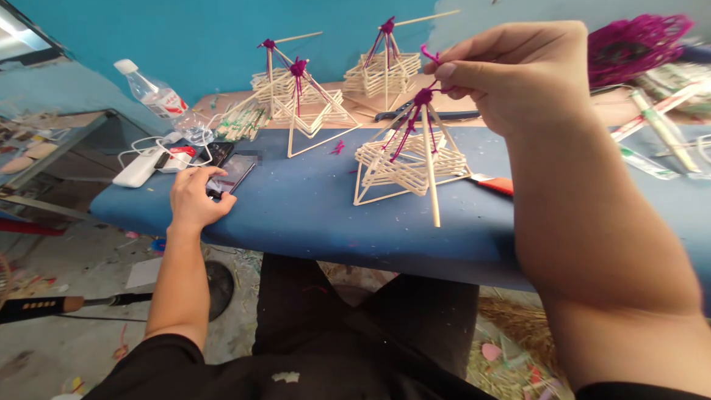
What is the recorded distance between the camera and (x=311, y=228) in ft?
1.025

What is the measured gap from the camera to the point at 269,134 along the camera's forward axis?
44.6cm

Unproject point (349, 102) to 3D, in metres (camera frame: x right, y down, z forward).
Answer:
(-0.020, -0.342, 0.525)

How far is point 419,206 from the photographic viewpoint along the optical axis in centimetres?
32.9

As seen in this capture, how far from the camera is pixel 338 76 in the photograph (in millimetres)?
580

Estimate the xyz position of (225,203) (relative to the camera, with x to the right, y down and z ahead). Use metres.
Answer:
(-0.220, 0.008, 0.291)

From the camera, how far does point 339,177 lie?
36.8 cm

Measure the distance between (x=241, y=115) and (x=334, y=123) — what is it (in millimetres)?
260

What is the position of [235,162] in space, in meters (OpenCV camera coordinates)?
(-0.388, -0.161, 0.562)

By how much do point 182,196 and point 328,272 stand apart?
0.954m

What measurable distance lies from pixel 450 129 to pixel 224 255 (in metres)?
1.319

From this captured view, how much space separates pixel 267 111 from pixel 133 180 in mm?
413

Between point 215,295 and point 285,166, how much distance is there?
1.117 meters

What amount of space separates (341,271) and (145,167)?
101.7 cm

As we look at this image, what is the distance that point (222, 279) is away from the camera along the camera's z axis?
985 millimetres

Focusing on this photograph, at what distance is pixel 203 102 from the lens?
56.4 cm

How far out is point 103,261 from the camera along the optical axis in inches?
42.53

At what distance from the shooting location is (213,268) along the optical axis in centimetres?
100.1
